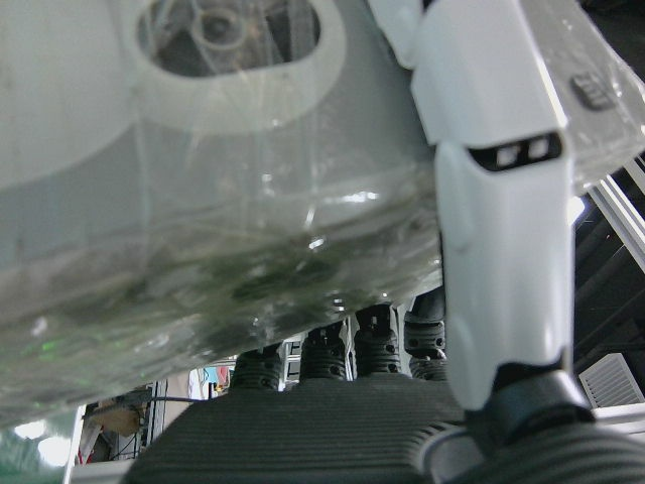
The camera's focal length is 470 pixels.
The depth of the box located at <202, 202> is 3.6 inches.
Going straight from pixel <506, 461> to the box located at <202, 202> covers 2.8 inches.
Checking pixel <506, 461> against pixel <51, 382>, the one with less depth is pixel <506, 461>.
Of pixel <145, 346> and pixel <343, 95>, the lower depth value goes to pixel <343, 95>.
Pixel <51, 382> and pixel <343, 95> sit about 4.6 inches from each other.
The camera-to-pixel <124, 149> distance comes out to 3.7 inches.
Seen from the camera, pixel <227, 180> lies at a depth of 3.7 inches.
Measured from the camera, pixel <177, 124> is 3.8 inches away.
